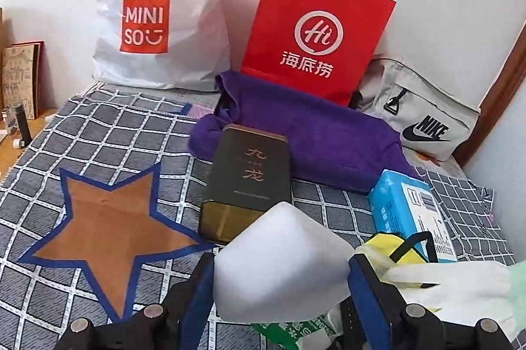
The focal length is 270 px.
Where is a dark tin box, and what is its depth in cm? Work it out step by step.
Location: (243, 179)
Opposite edges: (207, 179), (291, 199)
Size in pixels = sqrt((291 - 207)^2 + (199 - 179)^2) = 86 px
True size ≈ 7.7 cm
Depth = focal length * true size / size in pixels = 270 * 7.7 / 86 = 24.2 cm
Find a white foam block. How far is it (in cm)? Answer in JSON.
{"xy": [282, 263], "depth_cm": 9.4}
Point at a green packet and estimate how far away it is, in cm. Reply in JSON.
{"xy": [292, 331], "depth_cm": 18.3}
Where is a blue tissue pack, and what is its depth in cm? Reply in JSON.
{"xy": [413, 210], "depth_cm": 30.1}
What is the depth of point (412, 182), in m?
0.342
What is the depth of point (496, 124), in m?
0.622
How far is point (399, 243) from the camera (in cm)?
25.6
